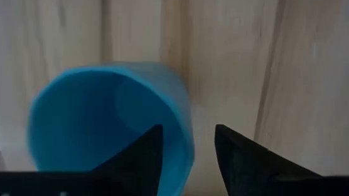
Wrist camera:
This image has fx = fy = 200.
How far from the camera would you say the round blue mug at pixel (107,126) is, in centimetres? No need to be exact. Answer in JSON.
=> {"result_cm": 17}
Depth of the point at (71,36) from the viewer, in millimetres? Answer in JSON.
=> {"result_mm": 180}
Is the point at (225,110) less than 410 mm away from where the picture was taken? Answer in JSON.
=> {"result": true}
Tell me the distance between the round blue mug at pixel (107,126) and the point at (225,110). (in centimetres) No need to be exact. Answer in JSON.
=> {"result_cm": 11}
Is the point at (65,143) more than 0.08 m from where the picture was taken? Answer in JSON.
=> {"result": true}
